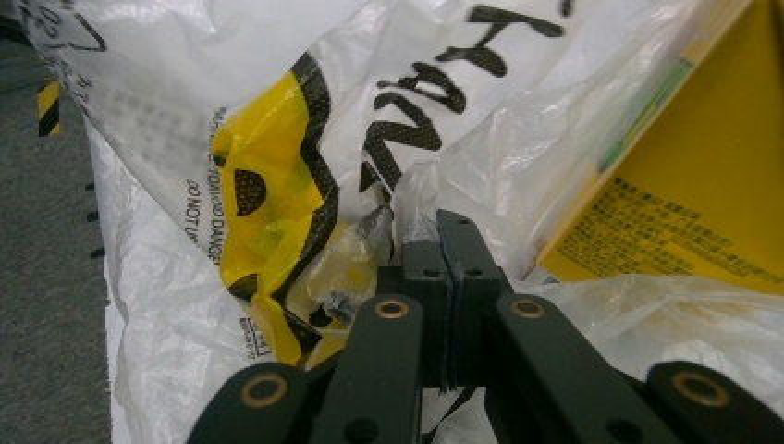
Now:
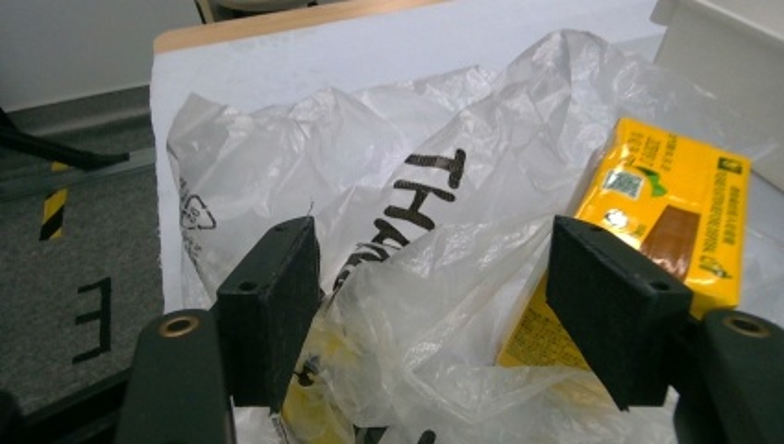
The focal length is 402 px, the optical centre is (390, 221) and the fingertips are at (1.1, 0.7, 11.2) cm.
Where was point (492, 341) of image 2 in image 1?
[530, 237]
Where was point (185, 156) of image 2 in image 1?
out of view
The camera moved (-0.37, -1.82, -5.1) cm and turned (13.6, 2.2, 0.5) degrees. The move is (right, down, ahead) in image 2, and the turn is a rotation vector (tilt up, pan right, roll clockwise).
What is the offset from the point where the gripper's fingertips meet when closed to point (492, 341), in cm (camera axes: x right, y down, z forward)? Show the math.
Match in image 1: (530, 237)
Lens distortion: small
Corrected for the turn = (530, 237) rotated by (-13.6, -2.2, -0.5) degrees = (518, 333)
Shift in x = 518 - 492 = 26 px
Pixels from centre = 518 - 390 = 128 px
Depth = (focal length × move right - pixels from centre × move ahead) / shift = (402 × (-0.37) - 128 × (-5.1)) / 26 = (-148.74 - (-652.8)) / 26 = 504.06 / 26 = 19.4 cm
Right of the camera = (x - centre x) × depth / focal length = (492 - 390) × 19.4 / 402 = 4.9 cm
Down from the camera = (y - centre y) × depth / focal length = (341 - 221) × 19.4 / 402 = 5.8 cm
From the fingertips = (right, down, depth) - fingertips = (4.9, 5.8, 19.4) - (1.1, 0.7, 11.2) = (3.8, 5.1, 8.2) cm
Between the fingers? no
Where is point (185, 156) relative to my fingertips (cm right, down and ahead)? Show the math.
Match in image 1: out of view, so can't triangulate
Depth ≈ 17.9 cm
Right of the camera = (x - centre x) × depth / focal length = (185 - 390) × 17.9 / 402 = -9.1 cm
Down from the camera = (y - centre y) × depth / focal length = (156 - 221) × 17.9 / 402 = -2.9 cm
From the fingertips = (right, down, depth) - fingertips = (-9.1, -2.9, 17.9) - (1.1, 0.7, 11.2) = (-10.2, -3.6, 6.7) cm
Between the fingers? no
